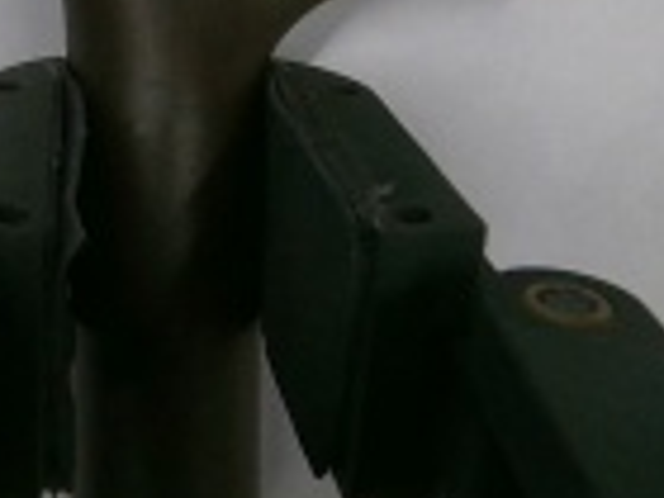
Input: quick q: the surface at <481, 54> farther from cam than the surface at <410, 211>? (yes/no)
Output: Yes.
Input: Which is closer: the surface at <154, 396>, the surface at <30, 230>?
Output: The surface at <30, 230>.
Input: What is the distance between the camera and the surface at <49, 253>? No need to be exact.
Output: 7cm.
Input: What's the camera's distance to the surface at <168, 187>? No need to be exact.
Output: 9cm.
